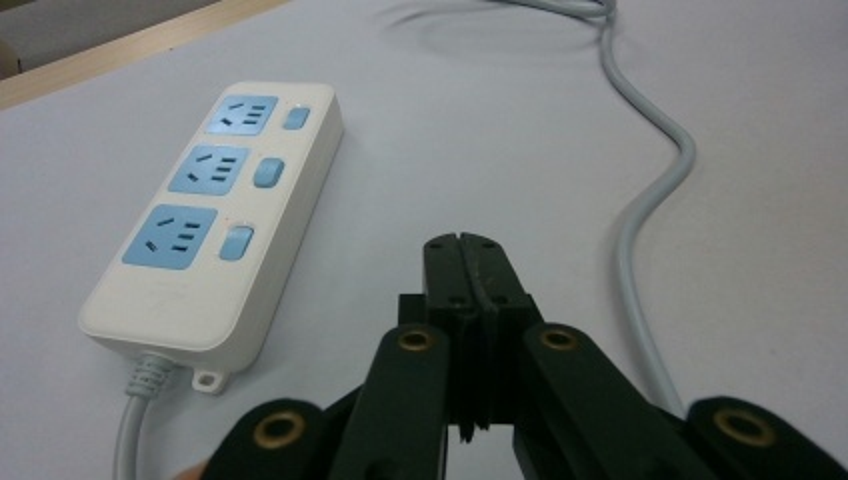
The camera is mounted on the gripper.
(1) Give your best guess for how wide the power strip @ 181,305 is.
Solution: I'd put it at 76 millimeters.
(2) What's the distance between the power strip @ 181,305 and the blue switch @ 239,235?
Solution: Approximately 38 millimeters.
